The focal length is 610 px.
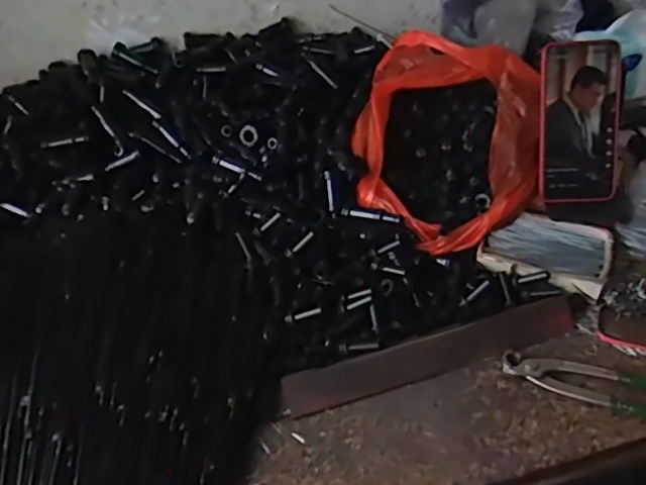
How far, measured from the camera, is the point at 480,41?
0.844 m

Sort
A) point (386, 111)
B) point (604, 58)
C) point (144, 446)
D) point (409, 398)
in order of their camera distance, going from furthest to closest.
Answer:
point (386, 111) → point (604, 58) → point (409, 398) → point (144, 446)

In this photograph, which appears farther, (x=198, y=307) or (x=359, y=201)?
(x=359, y=201)

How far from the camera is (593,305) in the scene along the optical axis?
607 mm

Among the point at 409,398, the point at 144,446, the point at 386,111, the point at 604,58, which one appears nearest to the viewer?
the point at 144,446

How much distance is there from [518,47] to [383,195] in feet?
1.265

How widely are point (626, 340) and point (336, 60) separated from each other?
482 mm

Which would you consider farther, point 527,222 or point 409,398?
point 527,222

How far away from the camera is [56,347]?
55.3 cm

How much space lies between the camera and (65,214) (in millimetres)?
686

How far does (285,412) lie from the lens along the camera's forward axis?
552mm

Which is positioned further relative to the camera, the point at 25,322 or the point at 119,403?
the point at 25,322

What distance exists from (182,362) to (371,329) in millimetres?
184

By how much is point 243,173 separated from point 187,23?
279mm

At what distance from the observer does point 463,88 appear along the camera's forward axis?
2.411 feet

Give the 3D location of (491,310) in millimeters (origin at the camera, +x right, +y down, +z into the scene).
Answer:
(167, 68, 603)

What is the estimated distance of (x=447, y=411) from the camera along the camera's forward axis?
0.544 meters

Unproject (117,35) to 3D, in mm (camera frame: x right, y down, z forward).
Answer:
(-284, -285, 838)

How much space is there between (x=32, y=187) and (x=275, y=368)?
1.254 ft

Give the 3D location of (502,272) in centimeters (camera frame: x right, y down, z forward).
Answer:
(18.4, 3.1, 62.3)

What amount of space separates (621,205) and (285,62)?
448mm

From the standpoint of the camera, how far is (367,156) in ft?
2.284

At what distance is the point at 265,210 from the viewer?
70.3 cm
